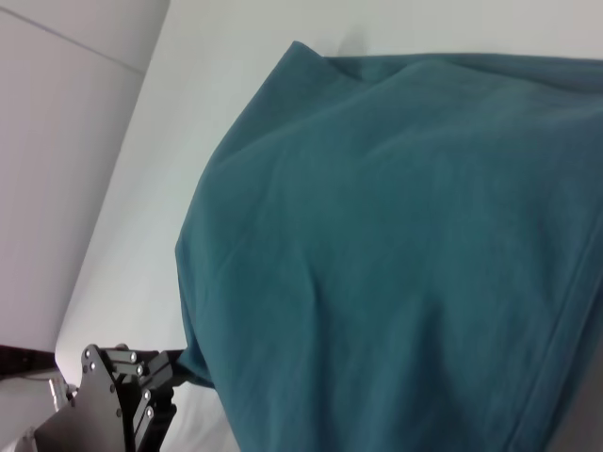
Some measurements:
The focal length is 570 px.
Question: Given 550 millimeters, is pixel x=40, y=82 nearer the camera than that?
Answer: no

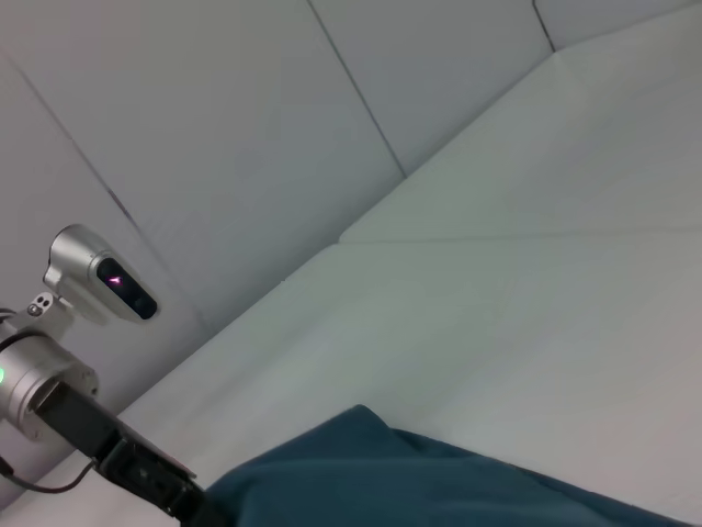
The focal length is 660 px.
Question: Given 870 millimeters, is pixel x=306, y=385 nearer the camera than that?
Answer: yes

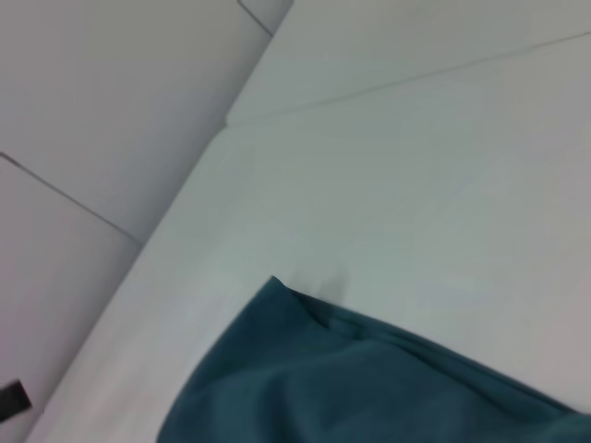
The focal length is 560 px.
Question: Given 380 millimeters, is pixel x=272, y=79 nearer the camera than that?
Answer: no

